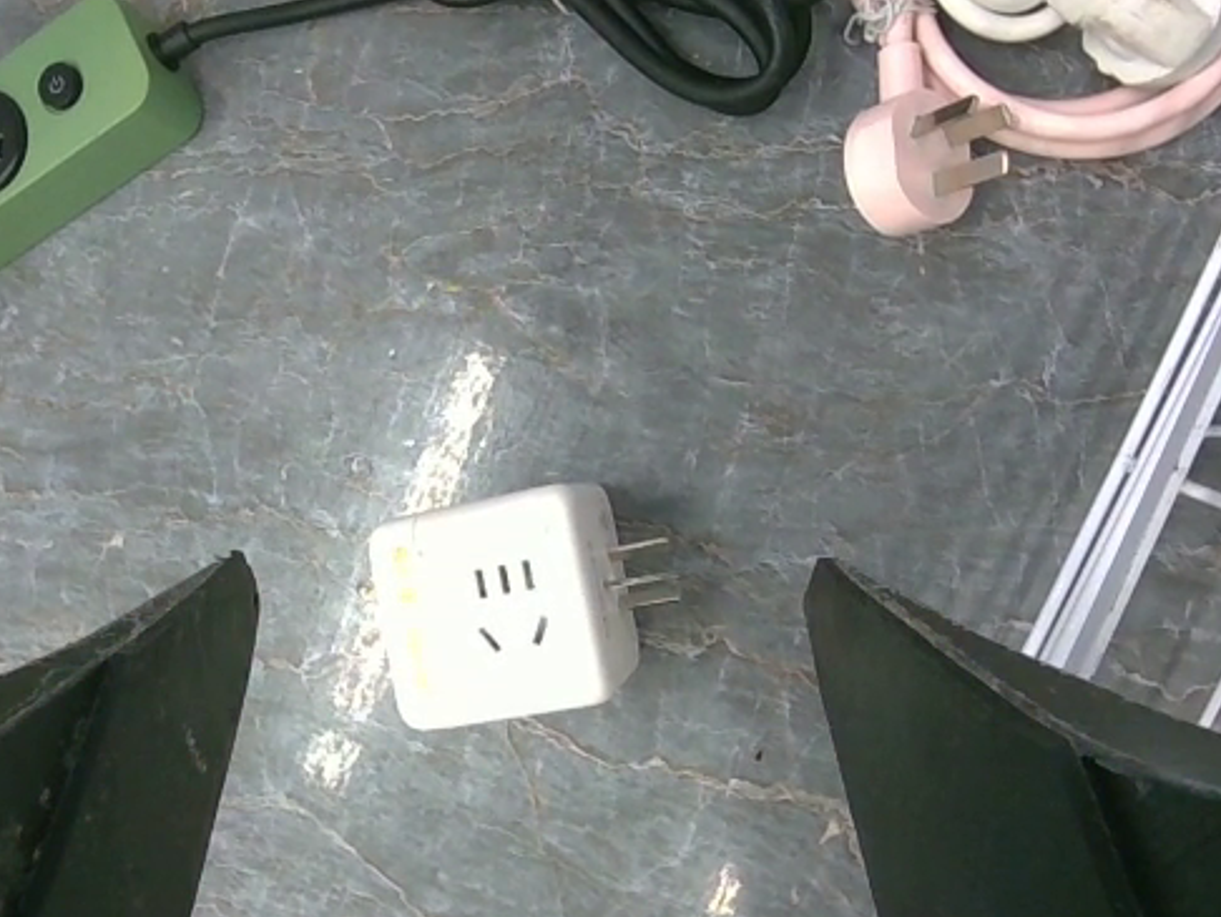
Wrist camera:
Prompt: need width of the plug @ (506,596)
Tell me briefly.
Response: The true width of the plug @ (506,596) is 3.0 inches.

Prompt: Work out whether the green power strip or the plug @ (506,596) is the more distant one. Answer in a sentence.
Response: Checking the green power strip against the plug @ (506,596), the farther from the camera turns out to be the green power strip.

